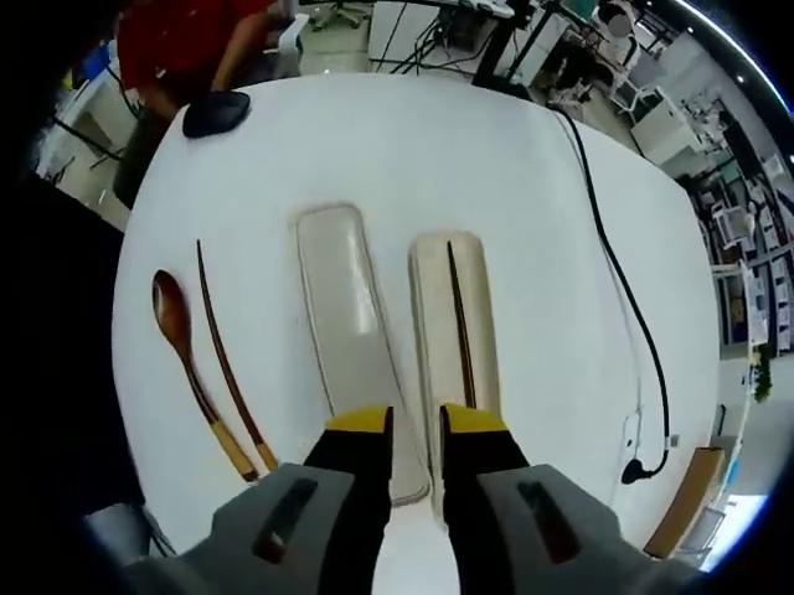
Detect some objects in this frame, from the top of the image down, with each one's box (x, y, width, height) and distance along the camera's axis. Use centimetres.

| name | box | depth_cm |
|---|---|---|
| beige plastic case | [297, 205, 132, 301] | 18.5 |
| beige plastic case | [409, 232, 92, 285] | 19.8 |
| wooden chopstick | [196, 240, 83, 231] | 14.6 |

